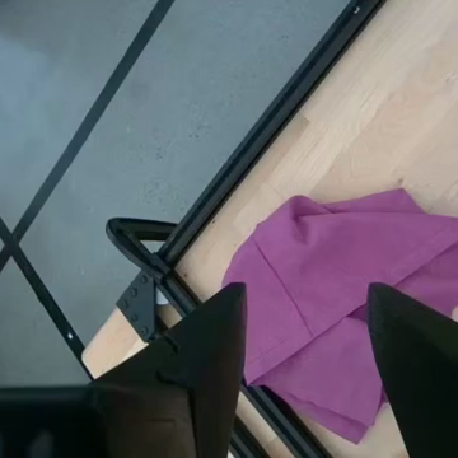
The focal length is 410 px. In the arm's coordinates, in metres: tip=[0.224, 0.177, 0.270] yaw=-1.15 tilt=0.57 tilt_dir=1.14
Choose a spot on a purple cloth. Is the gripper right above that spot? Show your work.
Purple cloth: at (358, 291)
Spot straight below the gripper: (407, 276)
Offset right in the picture ≈ -0.038 m
Offset up in the picture ≈ -0.014 m
Picture right, in the arm's axes = (cos(yaw), sin(yaw)) = (cos(-1.15), sin(-1.15)) = (0.408, -0.913)
Picture up, in the arm's axes = (-sin(yaw), cos(yaw)) = (0.913, 0.408)
Move = offset right × picture right + offset up × picture up = -0.038 × (0.408, -0.913) + (-0.014) × (0.913, 0.408) = (-0.028, 0.029) m
New position = tip + move = (0.224, 0.177) + (-0.028, 0.029) = (0.196, 0.206) m
Length of the move = √((-0.028)² + 0.029²) = 0.040 m
Lined up (within 0.02 m)? 0.040 ≥ 0.02, so no
